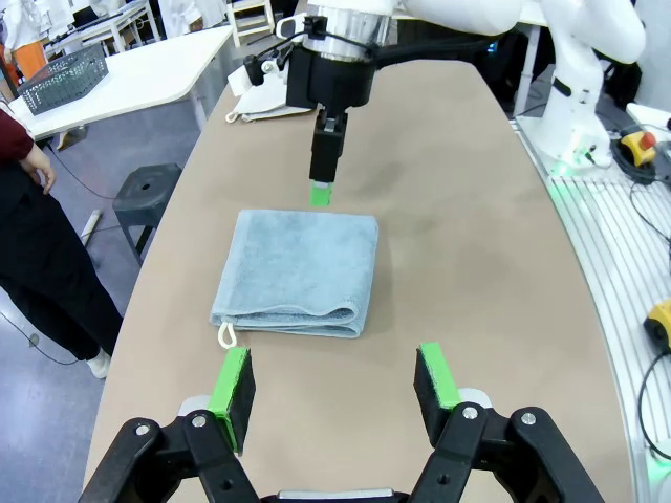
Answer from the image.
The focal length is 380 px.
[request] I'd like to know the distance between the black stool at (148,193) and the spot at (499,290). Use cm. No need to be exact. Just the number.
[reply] 133
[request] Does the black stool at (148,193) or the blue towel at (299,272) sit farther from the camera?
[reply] black stool
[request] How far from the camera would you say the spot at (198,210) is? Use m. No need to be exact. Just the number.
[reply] 0.55
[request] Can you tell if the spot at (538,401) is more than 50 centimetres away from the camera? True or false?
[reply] false
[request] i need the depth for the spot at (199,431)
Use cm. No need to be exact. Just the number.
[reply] 9
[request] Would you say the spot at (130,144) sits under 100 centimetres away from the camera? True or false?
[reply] false
